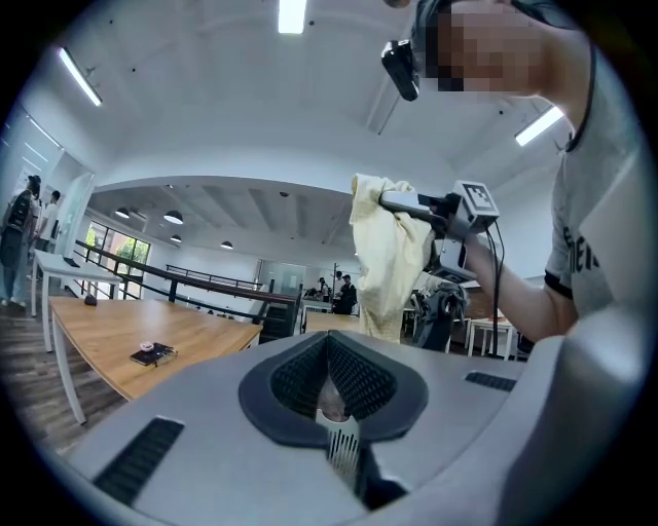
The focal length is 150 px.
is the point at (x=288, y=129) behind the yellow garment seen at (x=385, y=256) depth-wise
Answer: Yep.
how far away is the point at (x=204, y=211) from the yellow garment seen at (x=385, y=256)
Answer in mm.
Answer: About 6113 millimetres.
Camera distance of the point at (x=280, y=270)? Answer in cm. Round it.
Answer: About 498 centimetres.
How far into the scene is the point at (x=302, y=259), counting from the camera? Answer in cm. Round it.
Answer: About 507 centimetres.
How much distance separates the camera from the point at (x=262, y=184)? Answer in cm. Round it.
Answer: About 153 centimetres.
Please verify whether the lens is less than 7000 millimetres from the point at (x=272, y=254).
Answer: Yep.
